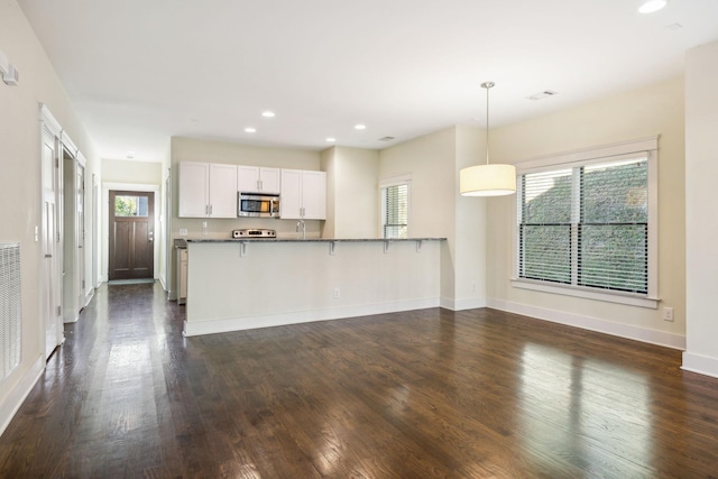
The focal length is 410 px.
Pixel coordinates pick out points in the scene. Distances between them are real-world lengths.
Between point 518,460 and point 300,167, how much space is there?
6527 millimetres

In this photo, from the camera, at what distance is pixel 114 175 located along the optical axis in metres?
8.91

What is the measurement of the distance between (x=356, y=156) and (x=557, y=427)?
5.93m

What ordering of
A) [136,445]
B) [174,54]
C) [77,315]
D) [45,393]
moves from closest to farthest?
[136,445]
[45,393]
[174,54]
[77,315]

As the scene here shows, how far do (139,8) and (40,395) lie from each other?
275cm

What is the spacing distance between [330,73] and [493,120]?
263 cm

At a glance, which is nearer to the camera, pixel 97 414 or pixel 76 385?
pixel 97 414

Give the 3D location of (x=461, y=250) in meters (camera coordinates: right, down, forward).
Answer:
(1.48, 0.16, 5.89)

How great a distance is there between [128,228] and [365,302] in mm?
6398

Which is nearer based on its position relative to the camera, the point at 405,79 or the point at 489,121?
the point at 405,79

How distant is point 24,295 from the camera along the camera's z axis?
2.88 metres

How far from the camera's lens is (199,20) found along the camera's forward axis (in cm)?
298

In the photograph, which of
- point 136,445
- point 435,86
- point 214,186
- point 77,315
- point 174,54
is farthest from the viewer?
point 214,186

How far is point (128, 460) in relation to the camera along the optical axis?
2.01m

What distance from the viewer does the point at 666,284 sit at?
4.07m

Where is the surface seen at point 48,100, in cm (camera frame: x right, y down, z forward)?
(-280, -126, 368)

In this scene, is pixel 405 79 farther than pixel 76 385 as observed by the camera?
Yes

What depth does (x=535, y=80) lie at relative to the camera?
4.11 m

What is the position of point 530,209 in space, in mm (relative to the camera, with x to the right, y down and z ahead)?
(2321, -411, 5527)

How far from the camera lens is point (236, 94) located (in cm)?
460

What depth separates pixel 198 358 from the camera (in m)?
3.63

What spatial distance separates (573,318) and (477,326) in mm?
1204

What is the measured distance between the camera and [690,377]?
3.20 meters
